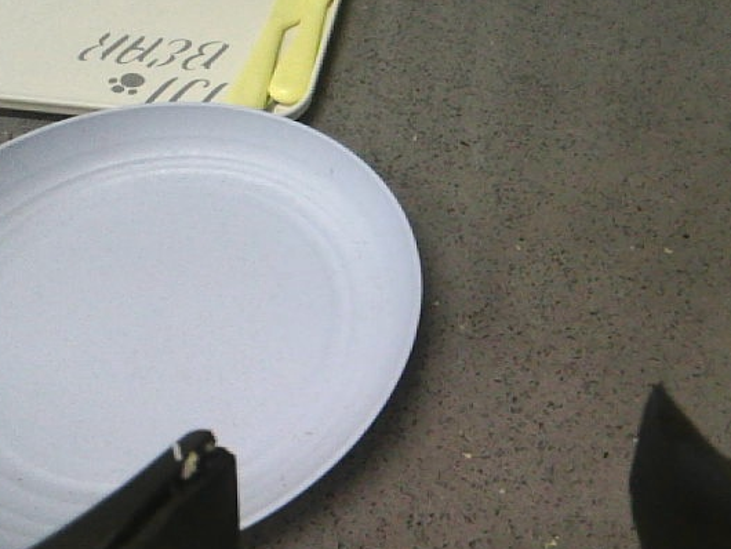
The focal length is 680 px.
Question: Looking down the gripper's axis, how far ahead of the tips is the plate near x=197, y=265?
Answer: In the pointing direction, the distance still to close between the jaws and the plate near x=197, y=265 is 7.9 inches.

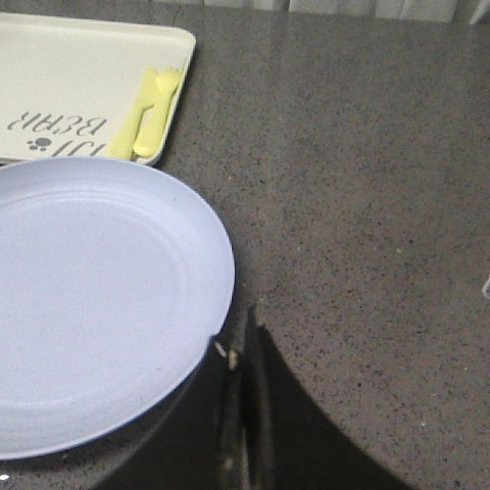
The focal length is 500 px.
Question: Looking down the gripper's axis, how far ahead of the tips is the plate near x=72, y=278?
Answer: In the pointing direction, the distance still to close between the jaws and the plate near x=72, y=278 is 8.2 inches.

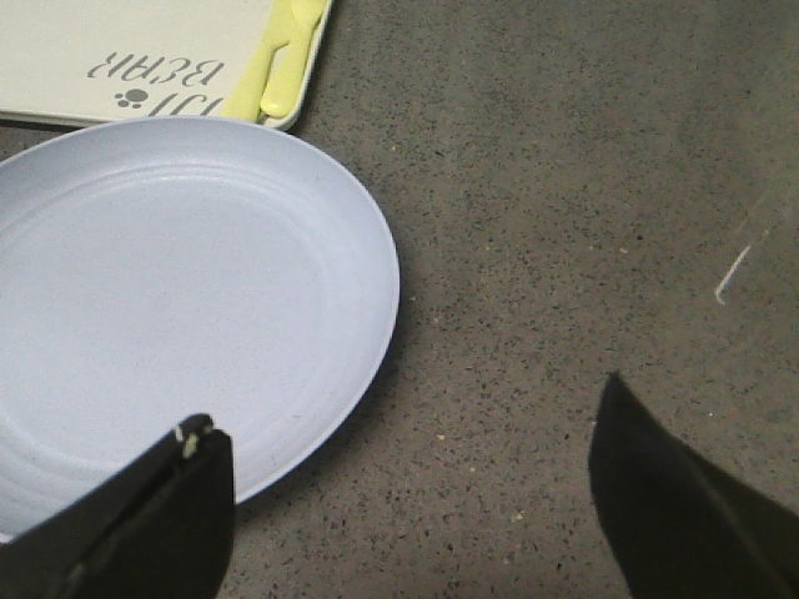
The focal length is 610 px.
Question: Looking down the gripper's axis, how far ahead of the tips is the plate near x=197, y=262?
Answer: In the pointing direction, the distance still to close between the jaws and the plate near x=197, y=262 is 7.9 inches.

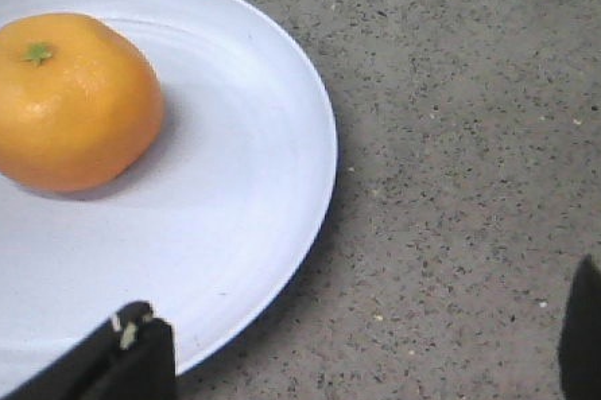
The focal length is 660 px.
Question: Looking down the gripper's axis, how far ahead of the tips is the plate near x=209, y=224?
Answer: In the pointing direction, the distance still to close between the jaws and the plate near x=209, y=224 is 6.1 inches.

